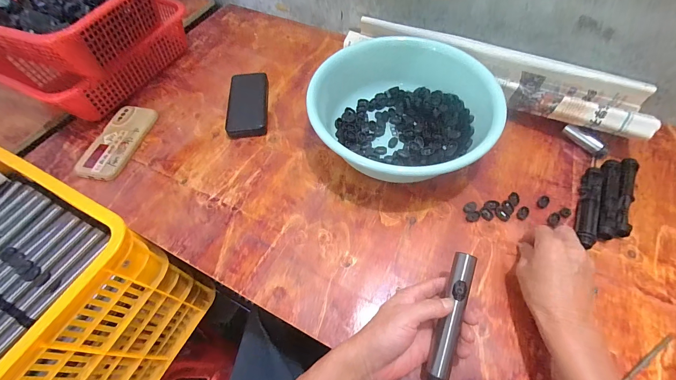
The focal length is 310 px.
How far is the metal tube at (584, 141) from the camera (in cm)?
53.4
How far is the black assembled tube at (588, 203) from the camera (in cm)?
46.6
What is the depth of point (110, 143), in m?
0.567
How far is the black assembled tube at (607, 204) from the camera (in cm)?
47.7
